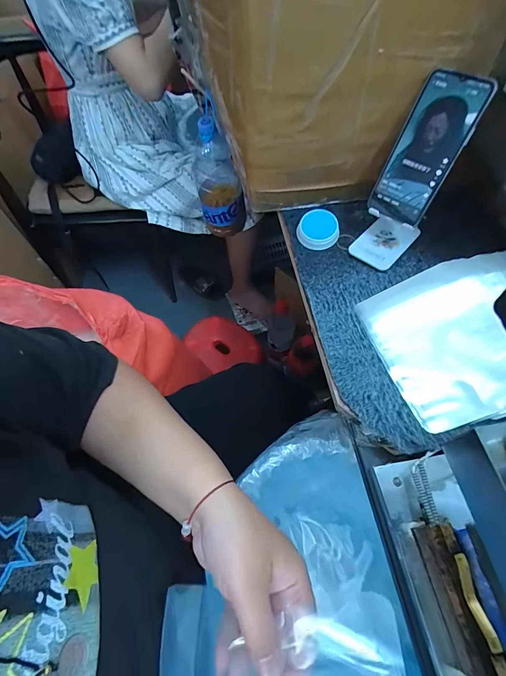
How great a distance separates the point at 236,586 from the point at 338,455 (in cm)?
28.2

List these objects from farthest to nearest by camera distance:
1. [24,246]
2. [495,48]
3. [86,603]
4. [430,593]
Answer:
[24,246]
[495,48]
[430,593]
[86,603]

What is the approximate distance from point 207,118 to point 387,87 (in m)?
0.32

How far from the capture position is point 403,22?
1.148ft

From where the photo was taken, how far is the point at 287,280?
1.01 metres

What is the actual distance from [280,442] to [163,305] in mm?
979

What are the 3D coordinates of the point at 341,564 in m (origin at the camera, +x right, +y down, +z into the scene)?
(0.148, 0.377, 0.554)

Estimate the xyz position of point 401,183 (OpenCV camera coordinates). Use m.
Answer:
(0.195, -0.203, 0.436)

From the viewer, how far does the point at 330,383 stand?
1.313 feet

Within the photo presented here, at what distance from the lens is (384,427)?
360 mm

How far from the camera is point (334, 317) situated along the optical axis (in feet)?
1.45

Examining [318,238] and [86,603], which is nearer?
[86,603]

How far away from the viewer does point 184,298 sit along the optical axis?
1.35m

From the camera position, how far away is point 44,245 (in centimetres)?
105.5

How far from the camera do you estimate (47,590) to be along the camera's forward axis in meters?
0.23

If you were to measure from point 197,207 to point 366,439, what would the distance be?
2.609ft

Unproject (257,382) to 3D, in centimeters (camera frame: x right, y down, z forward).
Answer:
(0.9, 8.1, 61.0)

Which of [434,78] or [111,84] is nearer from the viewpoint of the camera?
[434,78]

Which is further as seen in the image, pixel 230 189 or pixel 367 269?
pixel 230 189

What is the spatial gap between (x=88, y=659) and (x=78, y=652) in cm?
1.1

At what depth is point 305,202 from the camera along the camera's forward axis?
0.54 metres

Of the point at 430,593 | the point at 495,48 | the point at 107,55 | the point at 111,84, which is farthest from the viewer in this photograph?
the point at 111,84

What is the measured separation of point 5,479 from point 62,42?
926 millimetres
